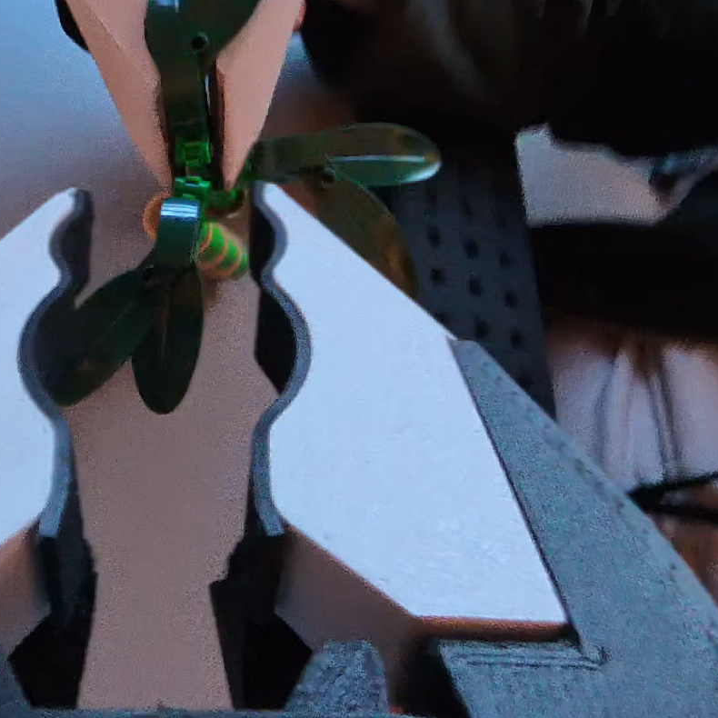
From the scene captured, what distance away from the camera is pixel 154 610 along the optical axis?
0.266 meters

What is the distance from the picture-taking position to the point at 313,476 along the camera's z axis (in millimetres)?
79

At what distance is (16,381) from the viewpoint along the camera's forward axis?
0.267 ft

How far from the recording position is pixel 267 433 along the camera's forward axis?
0.273 feet

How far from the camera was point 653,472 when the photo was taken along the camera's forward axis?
43.7 centimetres

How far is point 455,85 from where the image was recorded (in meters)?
0.369

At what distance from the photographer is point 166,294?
0.497ft

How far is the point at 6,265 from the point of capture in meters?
0.098
